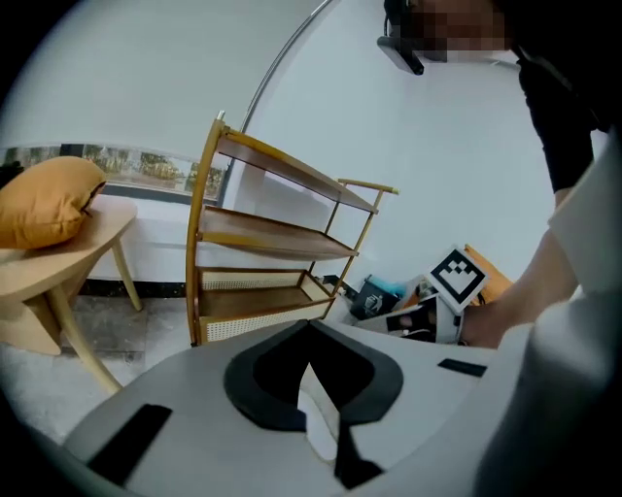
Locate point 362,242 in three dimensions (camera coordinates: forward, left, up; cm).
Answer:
(124.3, -47.2, 6.0)

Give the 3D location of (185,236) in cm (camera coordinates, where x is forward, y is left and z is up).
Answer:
(47.5, 48.7, 5.0)

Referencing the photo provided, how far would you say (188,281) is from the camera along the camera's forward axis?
31.4 cm

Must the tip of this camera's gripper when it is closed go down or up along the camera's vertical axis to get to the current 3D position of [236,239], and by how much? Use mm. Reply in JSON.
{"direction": "up", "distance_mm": 76}

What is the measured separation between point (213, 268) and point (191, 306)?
0.966ft

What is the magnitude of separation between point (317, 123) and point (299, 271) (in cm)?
87.3

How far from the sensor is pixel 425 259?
3.031ft

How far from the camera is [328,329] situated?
0.288 ft

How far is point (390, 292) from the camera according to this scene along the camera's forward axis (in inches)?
34.71

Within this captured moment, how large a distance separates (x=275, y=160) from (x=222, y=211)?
0.30 meters

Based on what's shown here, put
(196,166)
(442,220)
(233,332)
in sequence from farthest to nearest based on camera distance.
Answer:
(442,220) → (196,166) → (233,332)

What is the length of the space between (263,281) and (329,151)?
84.5 centimetres

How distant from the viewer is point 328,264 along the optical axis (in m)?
1.19

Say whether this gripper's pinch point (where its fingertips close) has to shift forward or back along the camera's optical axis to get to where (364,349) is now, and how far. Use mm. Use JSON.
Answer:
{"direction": "back", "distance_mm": 48}

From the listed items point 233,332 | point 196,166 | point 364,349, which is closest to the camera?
point 364,349

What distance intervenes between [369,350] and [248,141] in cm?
35.8

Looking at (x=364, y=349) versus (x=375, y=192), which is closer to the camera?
(x=364, y=349)

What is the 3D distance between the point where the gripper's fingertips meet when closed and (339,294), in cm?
122.7

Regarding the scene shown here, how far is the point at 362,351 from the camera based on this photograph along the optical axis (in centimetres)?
6.1

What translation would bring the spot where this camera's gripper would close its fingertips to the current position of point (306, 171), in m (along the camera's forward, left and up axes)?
(0.241, 0.015, 0.254)

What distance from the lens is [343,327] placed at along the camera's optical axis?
0.09m

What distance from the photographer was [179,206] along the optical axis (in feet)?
1.79

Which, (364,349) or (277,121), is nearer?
(364,349)

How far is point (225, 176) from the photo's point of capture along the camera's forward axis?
57.5 cm

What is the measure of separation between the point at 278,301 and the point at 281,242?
0.49 m

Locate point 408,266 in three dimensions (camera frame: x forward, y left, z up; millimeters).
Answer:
(1002, -766, -135)

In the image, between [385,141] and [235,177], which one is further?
[385,141]
